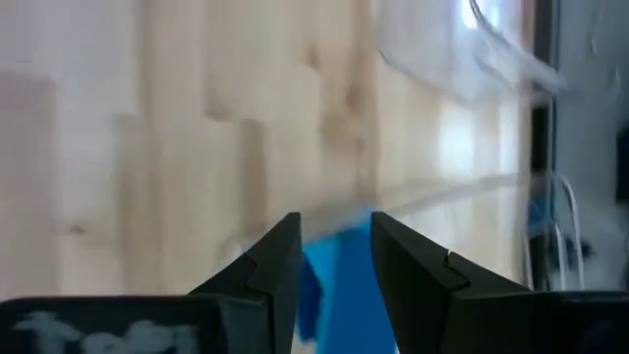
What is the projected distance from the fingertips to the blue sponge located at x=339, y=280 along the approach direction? 0.078 meters.
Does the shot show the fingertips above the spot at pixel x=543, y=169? No.
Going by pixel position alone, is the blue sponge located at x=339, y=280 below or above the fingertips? Below.
